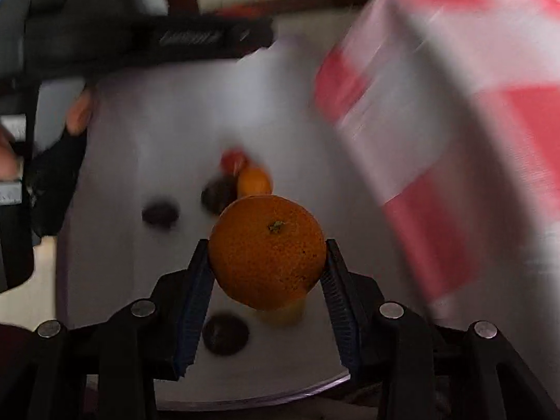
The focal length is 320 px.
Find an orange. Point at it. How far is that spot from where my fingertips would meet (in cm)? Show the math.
Where the fingertips would meet: pixel (269, 258), depth ≈ 12.9 cm
Orange: pixel (266, 251), depth ≈ 9.8 cm
Ahead = object depth - fingertip depth = 9.8 - 12.9 = -3.1 cm
Right of the fingertips ≈ -0.1 cm
Down from the fingertips ≈ -1.1 cm
Total distance = √(ahead² + right² + down²) = √((-3.1)² + (-0.1)² + (-1.1)²) = 3.3 cm
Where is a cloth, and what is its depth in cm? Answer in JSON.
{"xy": [509, 119], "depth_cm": 9.3}
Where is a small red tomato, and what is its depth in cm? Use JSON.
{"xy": [234, 159], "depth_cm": 33.8}
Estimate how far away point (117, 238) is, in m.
0.30
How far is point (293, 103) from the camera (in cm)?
39.3
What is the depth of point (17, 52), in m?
0.07
